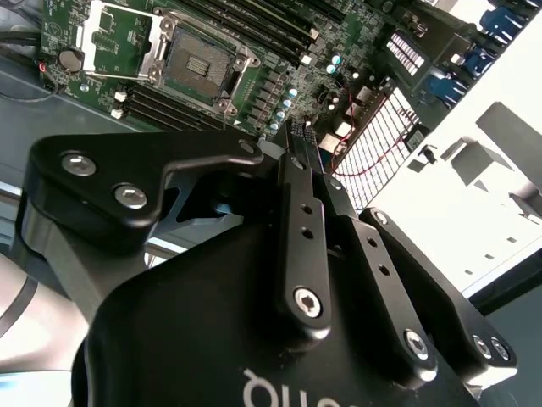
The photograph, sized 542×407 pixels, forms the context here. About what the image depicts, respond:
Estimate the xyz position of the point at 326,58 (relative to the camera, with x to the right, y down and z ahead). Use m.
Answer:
(0.053, -0.134, 0.312)

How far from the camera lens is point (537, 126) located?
356mm

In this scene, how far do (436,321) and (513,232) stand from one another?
0.466m

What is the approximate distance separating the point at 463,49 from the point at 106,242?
22.4cm

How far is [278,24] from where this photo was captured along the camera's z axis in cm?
29.4

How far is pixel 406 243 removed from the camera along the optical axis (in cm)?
11.5

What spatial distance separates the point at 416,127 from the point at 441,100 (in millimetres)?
23

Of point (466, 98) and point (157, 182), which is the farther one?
point (466, 98)

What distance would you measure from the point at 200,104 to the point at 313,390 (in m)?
0.324

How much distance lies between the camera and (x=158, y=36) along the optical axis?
0.985 ft

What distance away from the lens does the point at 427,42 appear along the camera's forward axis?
225 millimetres

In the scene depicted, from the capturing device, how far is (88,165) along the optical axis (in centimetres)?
7.7

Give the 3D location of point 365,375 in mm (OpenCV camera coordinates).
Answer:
(20, 36, 70)

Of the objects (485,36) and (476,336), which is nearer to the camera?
(476,336)

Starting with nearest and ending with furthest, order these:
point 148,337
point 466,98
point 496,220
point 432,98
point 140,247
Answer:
point 148,337 < point 140,247 < point 466,98 < point 432,98 < point 496,220

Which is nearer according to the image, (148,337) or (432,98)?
(148,337)

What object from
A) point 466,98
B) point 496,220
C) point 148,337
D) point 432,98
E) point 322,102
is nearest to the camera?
point 148,337

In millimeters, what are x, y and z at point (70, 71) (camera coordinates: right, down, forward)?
(-195, -129, 327)

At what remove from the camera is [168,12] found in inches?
11.53

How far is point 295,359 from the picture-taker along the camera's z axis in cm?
6.6

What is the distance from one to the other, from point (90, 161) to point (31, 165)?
0.038ft

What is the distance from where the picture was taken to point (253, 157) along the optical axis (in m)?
0.115

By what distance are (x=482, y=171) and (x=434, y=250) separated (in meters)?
0.172
